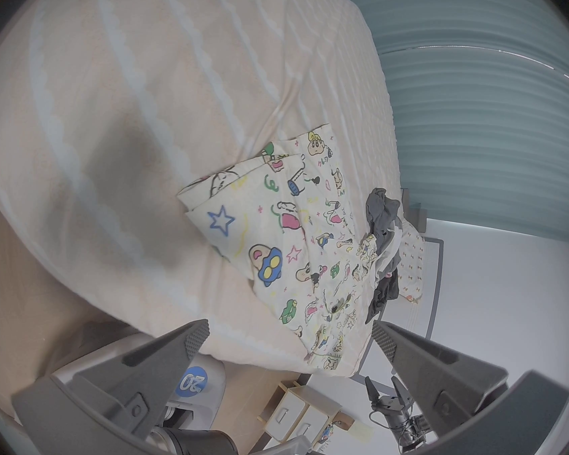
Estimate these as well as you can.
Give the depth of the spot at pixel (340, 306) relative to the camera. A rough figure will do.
458 mm

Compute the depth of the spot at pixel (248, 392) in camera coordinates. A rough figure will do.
793 mm

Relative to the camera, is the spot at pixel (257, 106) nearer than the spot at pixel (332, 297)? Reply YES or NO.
YES

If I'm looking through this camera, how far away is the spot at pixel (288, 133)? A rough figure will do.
237 mm

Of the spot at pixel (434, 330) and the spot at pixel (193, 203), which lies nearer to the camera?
the spot at pixel (193, 203)

